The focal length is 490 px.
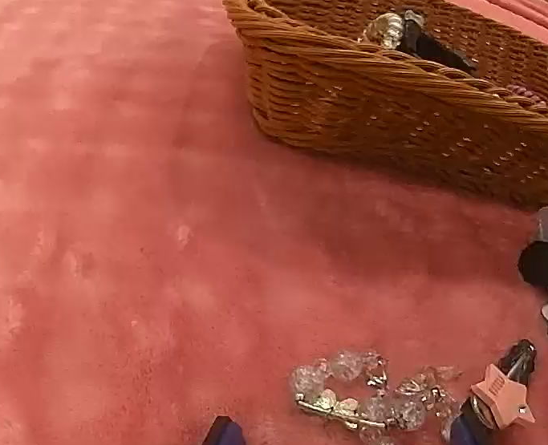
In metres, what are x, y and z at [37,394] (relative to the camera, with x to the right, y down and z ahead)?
(-0.063, 0.041, 0.112)

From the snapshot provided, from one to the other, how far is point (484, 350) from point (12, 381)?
0.491 ft

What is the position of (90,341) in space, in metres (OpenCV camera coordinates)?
(-0.052, 0.031, 0.127)

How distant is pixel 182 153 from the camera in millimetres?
202

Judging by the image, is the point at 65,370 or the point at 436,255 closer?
the point at 65,370

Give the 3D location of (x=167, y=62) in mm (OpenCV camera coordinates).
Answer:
(-62, -91, 267)

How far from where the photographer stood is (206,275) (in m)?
0.155

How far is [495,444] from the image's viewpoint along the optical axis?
127mm

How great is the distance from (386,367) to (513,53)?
0.991 ft

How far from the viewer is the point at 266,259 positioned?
16.7 centimetres

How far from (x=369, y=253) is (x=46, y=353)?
0.117 metres

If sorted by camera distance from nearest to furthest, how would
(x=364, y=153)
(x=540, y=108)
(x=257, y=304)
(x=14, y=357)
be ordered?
(x=14, y=357) → (x=257, y=304) → (x=540, y=108) → (x=364, y=153)

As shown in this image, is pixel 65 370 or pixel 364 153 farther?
pixel 364 153

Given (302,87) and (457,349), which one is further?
(302,87)

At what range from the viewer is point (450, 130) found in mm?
203

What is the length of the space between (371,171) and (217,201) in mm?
79

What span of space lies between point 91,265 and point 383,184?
0.432 ft

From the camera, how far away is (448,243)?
0.650 feet

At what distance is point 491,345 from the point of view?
6.26 inches

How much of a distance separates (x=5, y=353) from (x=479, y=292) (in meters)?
0.166

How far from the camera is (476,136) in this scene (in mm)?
205

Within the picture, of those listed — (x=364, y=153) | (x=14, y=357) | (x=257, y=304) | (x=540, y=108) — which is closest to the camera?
(x=14, y=357)

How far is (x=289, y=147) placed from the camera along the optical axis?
224 millimetres
